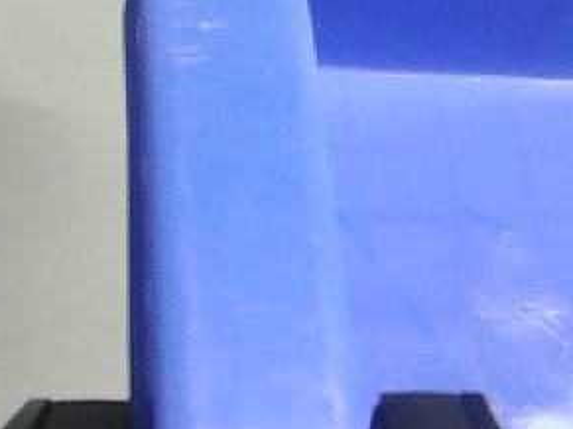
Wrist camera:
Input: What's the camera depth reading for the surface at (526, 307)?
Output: 306 millimeters
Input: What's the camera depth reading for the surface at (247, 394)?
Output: 96 millimeters
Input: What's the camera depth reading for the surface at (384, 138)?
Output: 326 millimeters
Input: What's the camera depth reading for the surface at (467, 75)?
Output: 342 millimeters
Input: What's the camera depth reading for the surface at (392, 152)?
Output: 324 millimeters
